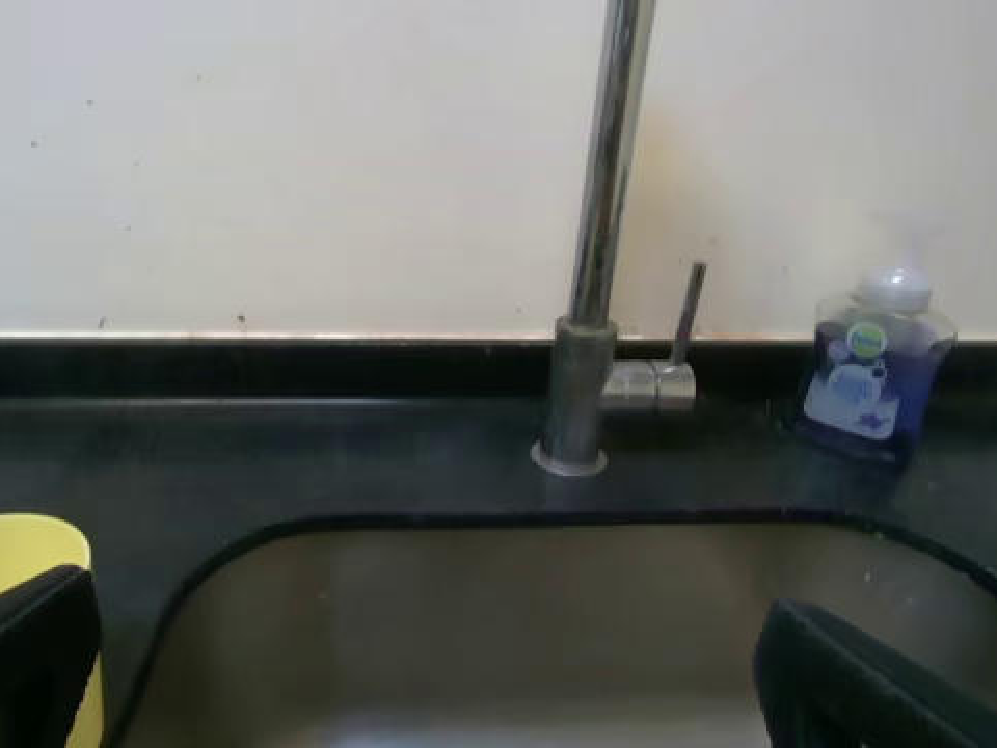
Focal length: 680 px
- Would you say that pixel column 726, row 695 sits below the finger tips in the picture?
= yes
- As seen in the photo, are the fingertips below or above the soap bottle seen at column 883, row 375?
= below
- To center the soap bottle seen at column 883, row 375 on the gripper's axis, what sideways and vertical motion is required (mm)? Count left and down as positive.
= (-287, 129)
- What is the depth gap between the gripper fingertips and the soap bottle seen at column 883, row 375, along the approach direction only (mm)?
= 316
